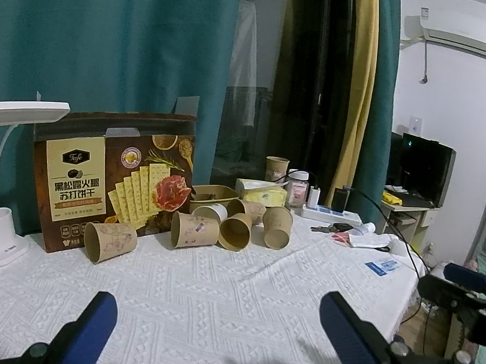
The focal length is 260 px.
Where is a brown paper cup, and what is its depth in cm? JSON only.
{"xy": [105, 242], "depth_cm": 42.2}
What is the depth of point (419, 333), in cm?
116.7
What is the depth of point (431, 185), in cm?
141.6
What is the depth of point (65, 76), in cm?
41.9
